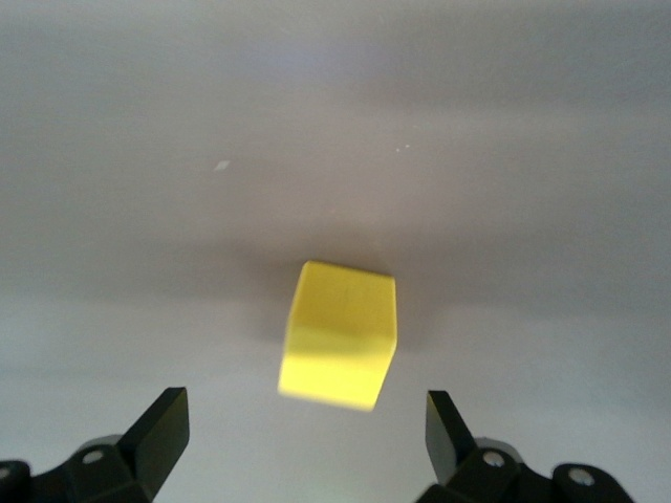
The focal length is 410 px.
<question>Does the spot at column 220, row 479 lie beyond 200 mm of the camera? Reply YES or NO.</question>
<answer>YES</answer>
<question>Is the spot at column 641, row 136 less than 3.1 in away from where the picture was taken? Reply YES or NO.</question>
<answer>NO</answer>
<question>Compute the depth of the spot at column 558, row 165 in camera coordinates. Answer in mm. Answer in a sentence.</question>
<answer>From the lens, the spot at column 558, row 165 is about 183 mm away.</answer>
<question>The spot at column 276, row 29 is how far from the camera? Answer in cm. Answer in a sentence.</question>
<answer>Relative to the camera, the spot at column 276, row 29 sits at a depth of 16.4 cm.</answer>
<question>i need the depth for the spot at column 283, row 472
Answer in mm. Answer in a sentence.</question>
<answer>The spot at column 283, row 472 sits 344 mm from the camera.</answer>
